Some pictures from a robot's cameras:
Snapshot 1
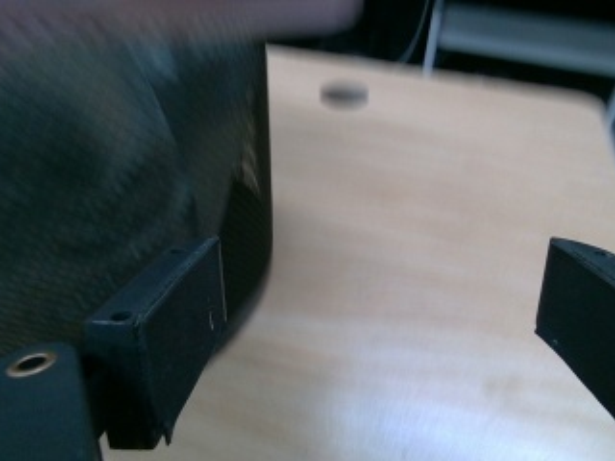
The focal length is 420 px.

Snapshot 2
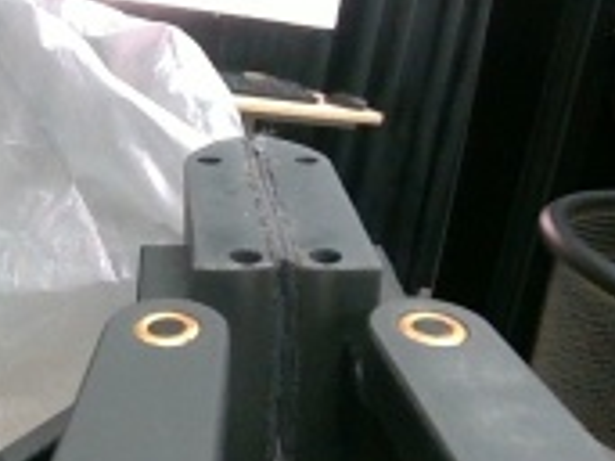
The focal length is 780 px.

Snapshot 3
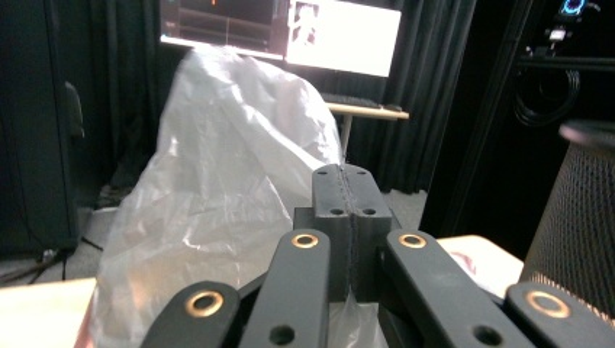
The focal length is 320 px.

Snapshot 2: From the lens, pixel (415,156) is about 2.66 m away.
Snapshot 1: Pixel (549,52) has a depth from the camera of 1.47 m.
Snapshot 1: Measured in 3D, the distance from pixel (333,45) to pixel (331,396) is 2.10 m.
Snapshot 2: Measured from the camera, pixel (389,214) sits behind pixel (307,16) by 0.78 m.
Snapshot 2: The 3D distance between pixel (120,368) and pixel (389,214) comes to 2.63 m.
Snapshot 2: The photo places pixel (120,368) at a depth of 0.07 m.
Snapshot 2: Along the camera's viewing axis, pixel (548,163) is 1.60 m out.
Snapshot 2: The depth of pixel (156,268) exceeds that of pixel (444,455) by 0.03 m.
